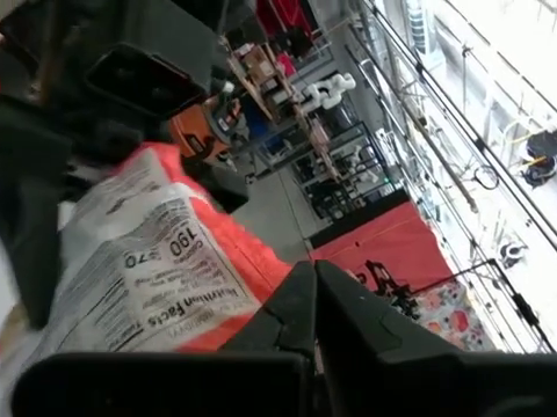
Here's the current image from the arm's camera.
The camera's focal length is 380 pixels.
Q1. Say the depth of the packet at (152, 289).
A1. Approximately 4.4 in.

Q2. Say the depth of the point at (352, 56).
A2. Approximately 199.4 in.

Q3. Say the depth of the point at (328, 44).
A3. Approximately 195.8 in.

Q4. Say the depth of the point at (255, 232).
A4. Approximately 143.5 in.

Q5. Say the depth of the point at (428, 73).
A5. Approximately 185.9 in.

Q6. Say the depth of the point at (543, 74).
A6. Approximately 139.0 in.

